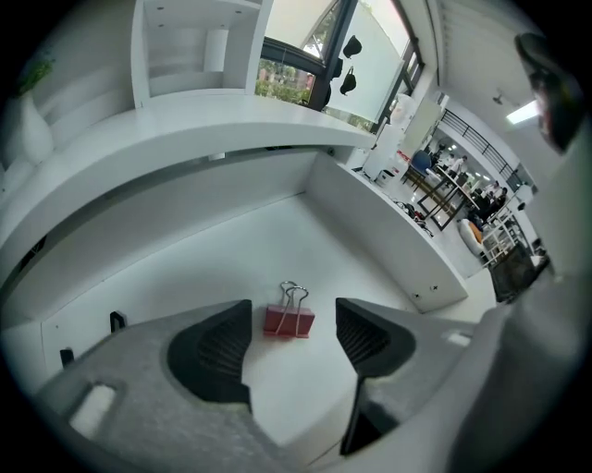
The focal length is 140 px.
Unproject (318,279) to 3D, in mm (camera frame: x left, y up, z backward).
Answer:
(-27, -54, -156)

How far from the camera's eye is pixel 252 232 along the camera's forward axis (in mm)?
171

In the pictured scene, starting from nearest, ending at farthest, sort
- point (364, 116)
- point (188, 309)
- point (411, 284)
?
1. point (188, 309)
2. point (411, 284)
3. point (364, 116)

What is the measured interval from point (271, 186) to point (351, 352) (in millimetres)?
190

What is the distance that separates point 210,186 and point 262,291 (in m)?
0.118

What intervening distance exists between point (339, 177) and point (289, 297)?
170mm

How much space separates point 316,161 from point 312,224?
100 mm

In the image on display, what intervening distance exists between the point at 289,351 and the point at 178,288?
0.126 metres

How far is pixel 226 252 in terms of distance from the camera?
14.7 cm

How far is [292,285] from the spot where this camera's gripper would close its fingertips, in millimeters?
37

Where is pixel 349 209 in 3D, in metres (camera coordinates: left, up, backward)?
(-0.080, 0.035, -0.197)

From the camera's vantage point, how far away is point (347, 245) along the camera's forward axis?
0.197 metres

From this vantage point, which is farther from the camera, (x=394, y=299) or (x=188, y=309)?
(x=394, y=299)

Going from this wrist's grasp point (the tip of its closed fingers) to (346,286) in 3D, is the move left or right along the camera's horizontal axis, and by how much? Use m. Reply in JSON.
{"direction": "right", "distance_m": 0.054}

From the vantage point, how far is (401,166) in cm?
207.3

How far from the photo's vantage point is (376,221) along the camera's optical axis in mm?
172

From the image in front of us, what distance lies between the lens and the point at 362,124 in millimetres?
1750

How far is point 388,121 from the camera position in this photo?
1.862 metres

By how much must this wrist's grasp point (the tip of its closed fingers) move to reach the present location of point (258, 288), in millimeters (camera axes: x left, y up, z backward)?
(45, -4, -25)

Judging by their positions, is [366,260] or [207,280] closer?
[207,280]

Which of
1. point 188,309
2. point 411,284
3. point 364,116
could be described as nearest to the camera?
point 188,309

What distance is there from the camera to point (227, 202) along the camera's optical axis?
0.492 ft

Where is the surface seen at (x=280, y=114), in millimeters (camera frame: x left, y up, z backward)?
(13, 107, -102)

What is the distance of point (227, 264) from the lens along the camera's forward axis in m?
0.140

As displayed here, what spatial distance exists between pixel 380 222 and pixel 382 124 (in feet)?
9.939

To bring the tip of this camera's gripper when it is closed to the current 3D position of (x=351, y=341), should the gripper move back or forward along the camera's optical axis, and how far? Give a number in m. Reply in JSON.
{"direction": "back", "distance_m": 0.044}

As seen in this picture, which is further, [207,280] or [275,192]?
[275,192]
